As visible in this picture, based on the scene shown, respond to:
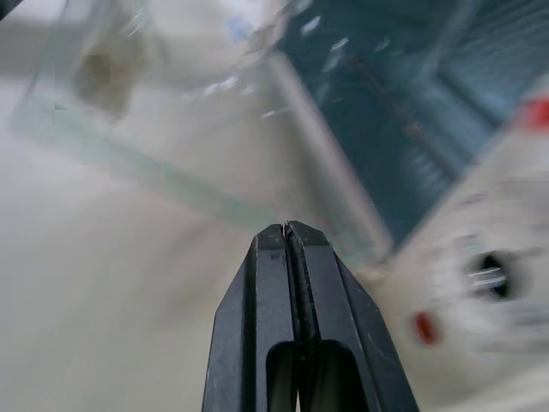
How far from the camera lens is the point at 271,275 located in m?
0.069

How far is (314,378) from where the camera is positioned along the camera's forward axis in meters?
0.062

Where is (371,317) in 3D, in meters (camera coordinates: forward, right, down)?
(0.064, 0.019, 0.021)

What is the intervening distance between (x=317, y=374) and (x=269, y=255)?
0.025 metres

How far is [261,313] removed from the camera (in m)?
0.061

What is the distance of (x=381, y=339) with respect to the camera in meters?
0.061

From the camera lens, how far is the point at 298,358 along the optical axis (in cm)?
6.1

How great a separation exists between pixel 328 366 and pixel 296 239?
2.9 centimetres

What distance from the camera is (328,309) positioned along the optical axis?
0.063 m

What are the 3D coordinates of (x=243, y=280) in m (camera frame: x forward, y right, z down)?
(0.072, -0.006, 0.016)

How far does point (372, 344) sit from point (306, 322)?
0.040 feet

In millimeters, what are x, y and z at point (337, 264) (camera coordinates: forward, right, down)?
(73, 14, 13)

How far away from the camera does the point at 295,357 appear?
0.197 feet

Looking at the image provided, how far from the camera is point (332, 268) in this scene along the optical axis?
0.234 ft

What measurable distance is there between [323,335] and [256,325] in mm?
12

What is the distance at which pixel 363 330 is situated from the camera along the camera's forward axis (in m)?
0.061
